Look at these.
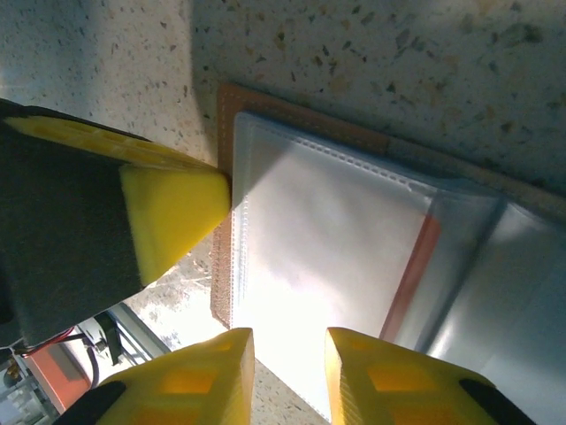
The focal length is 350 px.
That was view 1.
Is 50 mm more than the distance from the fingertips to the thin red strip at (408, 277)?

Yes.

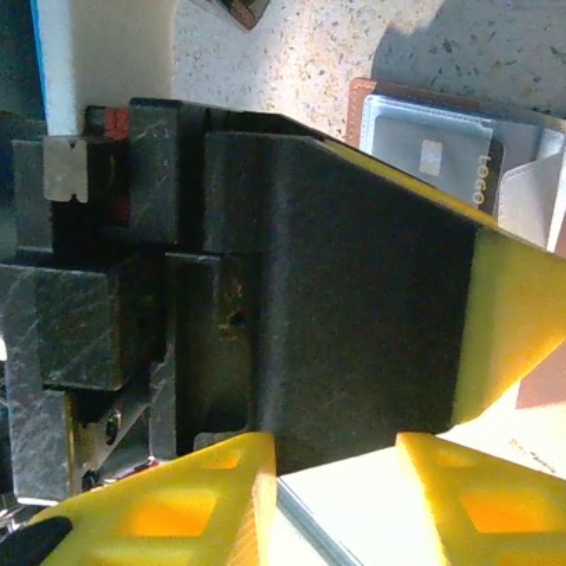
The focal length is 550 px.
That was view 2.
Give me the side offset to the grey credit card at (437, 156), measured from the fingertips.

Right by 34 mm.

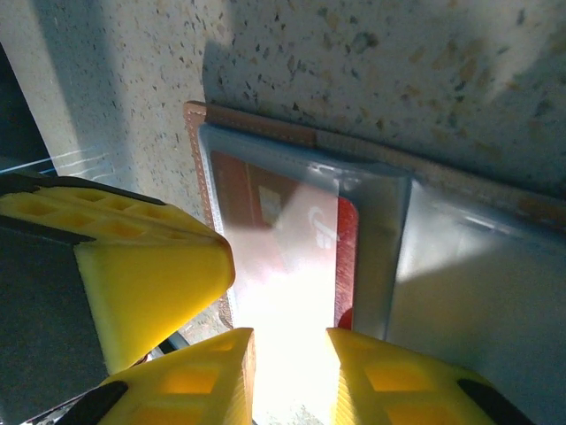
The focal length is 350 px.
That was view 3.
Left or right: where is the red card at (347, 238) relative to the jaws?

Right.

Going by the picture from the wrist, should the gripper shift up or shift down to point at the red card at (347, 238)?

Up.

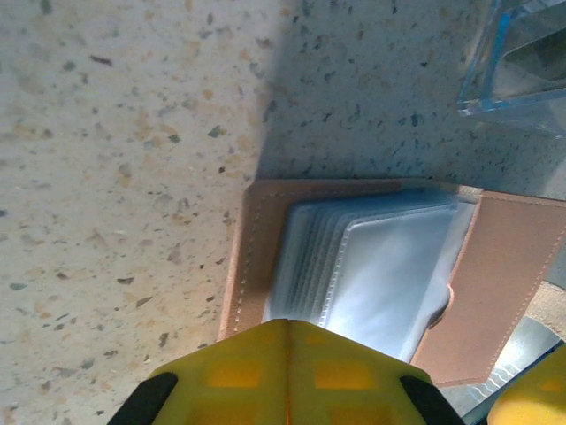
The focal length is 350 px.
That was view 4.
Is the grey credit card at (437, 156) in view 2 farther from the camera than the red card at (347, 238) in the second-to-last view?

Yes.

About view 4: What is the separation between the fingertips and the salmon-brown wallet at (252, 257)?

25 mm.

